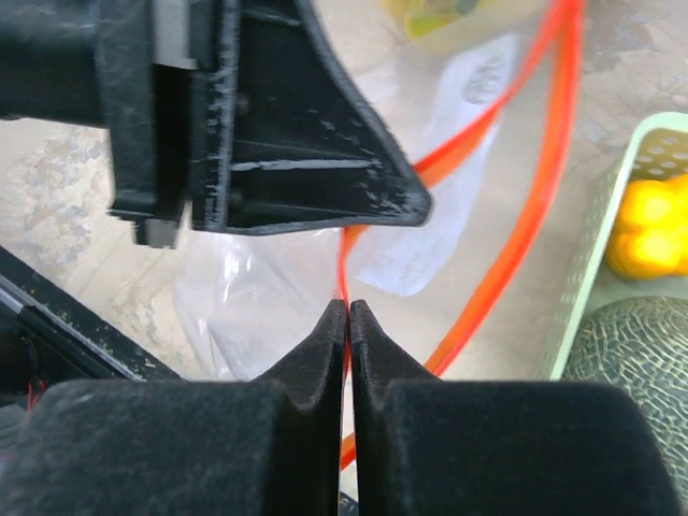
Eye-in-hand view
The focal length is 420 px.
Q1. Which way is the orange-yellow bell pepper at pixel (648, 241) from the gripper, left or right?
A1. Right, no doubt.

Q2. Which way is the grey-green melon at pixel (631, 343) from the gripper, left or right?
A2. Right, no doubt.

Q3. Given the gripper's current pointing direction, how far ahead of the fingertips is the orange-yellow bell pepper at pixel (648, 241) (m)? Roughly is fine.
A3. 0.08 m more.

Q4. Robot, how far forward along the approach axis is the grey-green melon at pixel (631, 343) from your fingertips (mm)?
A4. That'd be 26 mm.

